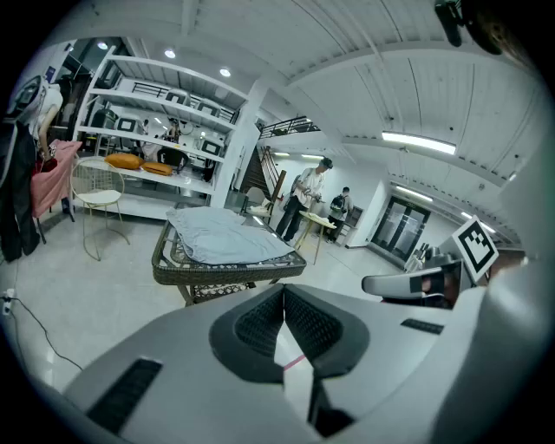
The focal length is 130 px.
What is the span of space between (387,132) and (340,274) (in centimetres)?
249.5

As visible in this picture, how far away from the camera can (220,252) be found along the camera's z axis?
1.455ft

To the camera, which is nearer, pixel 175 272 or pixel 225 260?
pixel 175 272

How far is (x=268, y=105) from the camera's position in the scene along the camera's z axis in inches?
178.67

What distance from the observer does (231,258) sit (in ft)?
1.438

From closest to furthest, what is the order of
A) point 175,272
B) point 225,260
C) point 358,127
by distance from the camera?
point 175,272, point 225,260, point 358,127

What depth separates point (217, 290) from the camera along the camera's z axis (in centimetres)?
63.1

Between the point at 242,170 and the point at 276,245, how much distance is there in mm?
4059

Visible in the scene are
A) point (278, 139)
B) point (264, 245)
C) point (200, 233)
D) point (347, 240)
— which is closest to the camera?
point (200, 233)

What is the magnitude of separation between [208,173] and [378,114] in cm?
321.5

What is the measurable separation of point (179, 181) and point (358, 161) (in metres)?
4.724

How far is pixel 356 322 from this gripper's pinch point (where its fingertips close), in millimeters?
66

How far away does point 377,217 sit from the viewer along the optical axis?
444.8 centimetres

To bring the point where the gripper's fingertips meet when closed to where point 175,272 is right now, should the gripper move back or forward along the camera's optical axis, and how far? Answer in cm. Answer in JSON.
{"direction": "forward", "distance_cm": 18.4}

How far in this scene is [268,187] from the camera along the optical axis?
566.9 cm

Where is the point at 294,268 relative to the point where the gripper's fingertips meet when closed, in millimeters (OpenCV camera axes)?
(59, 158, 454)

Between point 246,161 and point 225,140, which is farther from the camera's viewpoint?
point 246,161

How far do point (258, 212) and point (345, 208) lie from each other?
259.7cm

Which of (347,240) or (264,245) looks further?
(347,240)

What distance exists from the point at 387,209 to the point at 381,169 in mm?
2333

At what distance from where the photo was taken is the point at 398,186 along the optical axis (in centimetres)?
356.4

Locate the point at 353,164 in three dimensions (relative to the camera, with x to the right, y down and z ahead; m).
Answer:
(2.460, -1.904, 3.822)

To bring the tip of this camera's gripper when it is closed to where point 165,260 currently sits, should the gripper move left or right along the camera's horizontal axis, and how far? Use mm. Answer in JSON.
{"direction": "left", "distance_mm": 341}

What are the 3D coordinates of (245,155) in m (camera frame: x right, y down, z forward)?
(-1.109, -2.176, 3.988)

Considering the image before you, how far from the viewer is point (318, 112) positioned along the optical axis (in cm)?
236.5

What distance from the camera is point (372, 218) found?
13.330 ft

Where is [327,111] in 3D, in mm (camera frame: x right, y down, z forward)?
(1050, -2418, 2275)
